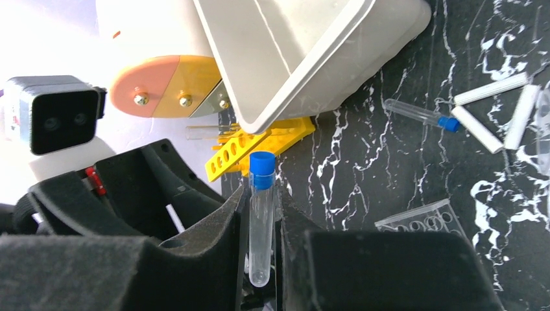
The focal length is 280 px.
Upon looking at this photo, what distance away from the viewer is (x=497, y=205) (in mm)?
261

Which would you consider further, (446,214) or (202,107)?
(202,107)

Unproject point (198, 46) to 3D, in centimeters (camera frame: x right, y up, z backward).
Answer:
(-11.1, 16.3, -40.6)

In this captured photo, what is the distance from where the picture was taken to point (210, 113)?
595mm

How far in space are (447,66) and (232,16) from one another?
29.0 centimetres

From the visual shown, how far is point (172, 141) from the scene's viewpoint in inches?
27.73

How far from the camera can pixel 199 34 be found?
0.41 meters

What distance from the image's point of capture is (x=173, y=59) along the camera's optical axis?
0.39m

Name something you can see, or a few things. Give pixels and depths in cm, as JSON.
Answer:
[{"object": "white triangle", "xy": [477, 129], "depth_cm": 25.6}]

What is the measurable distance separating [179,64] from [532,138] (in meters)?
0.41

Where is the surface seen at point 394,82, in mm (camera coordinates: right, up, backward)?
(140, 89, -328)

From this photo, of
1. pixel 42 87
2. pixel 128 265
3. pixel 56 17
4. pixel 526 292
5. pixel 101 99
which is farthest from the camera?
pixel 56 17

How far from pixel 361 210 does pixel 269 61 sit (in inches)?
9.68

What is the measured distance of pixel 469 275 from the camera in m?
0.03

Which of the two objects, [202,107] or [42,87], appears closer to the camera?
[42,87]

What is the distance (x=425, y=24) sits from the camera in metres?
0.28

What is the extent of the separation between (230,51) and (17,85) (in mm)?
248

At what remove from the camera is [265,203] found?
14.4 centimetres
